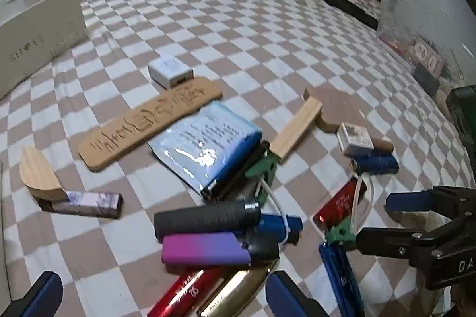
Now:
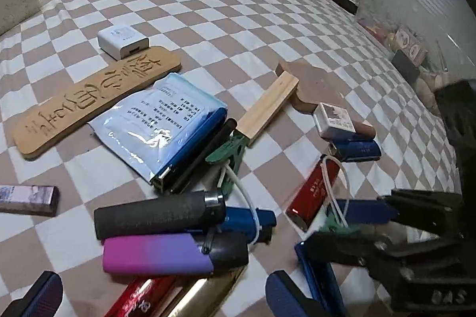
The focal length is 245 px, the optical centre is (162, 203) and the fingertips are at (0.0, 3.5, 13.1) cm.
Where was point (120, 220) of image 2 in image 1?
[175, 222]
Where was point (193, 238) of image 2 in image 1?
[235, 236]
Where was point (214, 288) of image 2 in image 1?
[251, 278]
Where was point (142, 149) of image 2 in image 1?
[193, 166]
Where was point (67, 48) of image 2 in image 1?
[119, 75]
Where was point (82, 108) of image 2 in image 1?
[140, 130]
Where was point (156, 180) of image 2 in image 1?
[206, 191]
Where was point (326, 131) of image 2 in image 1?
[347, 148]
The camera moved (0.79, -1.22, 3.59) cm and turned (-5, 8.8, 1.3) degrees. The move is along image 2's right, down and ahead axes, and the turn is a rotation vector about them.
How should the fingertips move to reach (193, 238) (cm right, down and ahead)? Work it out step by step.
In image 1: (235, 236)
Lens distortion: small
With the camera's turn undone = (235, 236) rotated by (5, -8.8, -1.3) degrees = (196, 212)
Disparity in y = 212 − 238 = -26 px
Pixels from centre = 212 − 203 = 9 px
Depth = (focal length × move down − pixels from centre × move ahead) ÷ disparity = (245 × (-1.22) − 9 × 3.59) ÷ (-26) = (-298.9 − 32.31) ÷ (-26) = -331.21 ÷ (-26) = 12.7 cm
Right of the camera = (x − centre x) × depth ÷ focal length = (193 − 162) × 12.7 ÷ 245 = 1.6 cm
Down from the camera = (y − centre y) × depth ÷ focal length = (238 − 203) × 12.7 ÷ 245 = 1.8 cm
Offset = (right, down, depth) − fingertips = (1.6, 1.8, 12.7) − (0.0, 3.5, 13.1) = (1.6, -1.7, -0.4) cm
Between the fingers? maybe
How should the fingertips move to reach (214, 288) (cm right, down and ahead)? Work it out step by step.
In image 1: (251, 278)
Lens distortion: noticeable, but triangulation still works here
With the camera's turn undone = (251, 278) rotated by (5, -8.8, -1.3) degrees = (210, 251)
Disparity in y = 251 − 288 = -37 px
Pixels from centre = 251 − 203 = 48 px
Depth = (focal length × move down − pixels from centre × move ahead) ÷ disparity = (245 × (-1.22) − 48 × 3.59) ÷ (-37) = (-298.9 − 172.32) ÷ (-37) = -471.22 ÷ (-37) = 12.7 cm
Right of the camera ≈ 2.9 cm
Down from the camera ≈ 4.6 cm
Offset = (right, down, depth) − fingertips = (2.9, 4.6, 12.7) − (0.0, 3.5, 13.1) = (2.9, 1.1, -0.4) cm
Between the fingers? maybe
